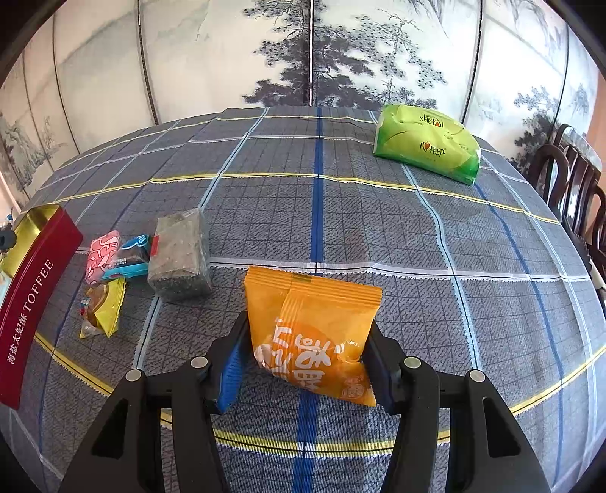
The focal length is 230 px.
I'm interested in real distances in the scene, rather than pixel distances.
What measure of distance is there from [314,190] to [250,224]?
0.218ft

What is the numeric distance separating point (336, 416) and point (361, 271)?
0.294 feet

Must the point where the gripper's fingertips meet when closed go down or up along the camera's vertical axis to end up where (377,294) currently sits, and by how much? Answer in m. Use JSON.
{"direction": "up", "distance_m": 0.021}

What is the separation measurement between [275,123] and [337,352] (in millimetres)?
356

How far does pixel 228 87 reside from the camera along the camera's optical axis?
1.576 ft

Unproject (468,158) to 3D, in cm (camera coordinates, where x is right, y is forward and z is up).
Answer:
(19.1, 20.3, 11.5)

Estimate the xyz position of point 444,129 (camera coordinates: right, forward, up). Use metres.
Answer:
(0.172, 0.217, 0.157)

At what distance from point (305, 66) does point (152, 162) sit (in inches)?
16.95

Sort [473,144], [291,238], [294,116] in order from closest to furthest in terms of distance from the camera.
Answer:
1. [291,238]
2. [473,144]
3. [294,116]

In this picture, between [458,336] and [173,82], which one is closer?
[458,336]

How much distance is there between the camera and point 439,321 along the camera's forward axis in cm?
12.4

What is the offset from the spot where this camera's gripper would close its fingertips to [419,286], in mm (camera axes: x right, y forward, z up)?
(75, 11, 17)

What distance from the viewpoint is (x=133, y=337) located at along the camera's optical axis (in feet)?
0.38

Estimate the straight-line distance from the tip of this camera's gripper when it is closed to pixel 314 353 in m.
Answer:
0.04

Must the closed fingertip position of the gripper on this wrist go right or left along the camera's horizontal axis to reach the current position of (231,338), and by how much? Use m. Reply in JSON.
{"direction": "left", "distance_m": 0.031}

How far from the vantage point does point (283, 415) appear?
0.09 m

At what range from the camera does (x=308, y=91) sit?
19.11 inches

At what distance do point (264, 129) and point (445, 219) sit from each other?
0.921 ft

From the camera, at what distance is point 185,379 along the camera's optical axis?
64mm

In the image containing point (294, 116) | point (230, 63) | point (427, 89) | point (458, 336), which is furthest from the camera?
point (427, 89)

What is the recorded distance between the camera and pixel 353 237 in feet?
0.55

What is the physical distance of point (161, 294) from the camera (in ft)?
0.40

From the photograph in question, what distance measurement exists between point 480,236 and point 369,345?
172mm

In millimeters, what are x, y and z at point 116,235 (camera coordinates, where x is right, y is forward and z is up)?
(-153, 145, 18)

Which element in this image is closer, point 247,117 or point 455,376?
point 455,376

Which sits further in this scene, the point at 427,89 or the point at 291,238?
the point at 427,89

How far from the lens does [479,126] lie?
0.52 metres
